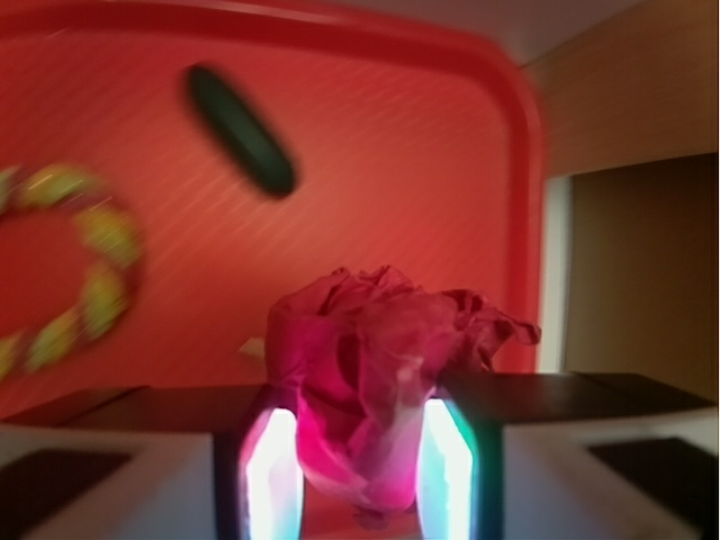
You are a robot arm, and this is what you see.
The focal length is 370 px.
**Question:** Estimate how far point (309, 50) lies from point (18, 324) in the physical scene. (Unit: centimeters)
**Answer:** I'd say 19.6 centimeters.

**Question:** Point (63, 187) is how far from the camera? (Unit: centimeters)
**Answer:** Roughly 16.1 centimeters.

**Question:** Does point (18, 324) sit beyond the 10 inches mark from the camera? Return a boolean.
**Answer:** false

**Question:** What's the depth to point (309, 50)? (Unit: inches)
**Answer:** Somewhere near 7.5 inches.

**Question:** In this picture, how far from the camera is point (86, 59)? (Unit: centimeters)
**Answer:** 16.0 centimeters, roughly.

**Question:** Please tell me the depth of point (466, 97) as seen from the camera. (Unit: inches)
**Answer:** 8.7 inches or so.

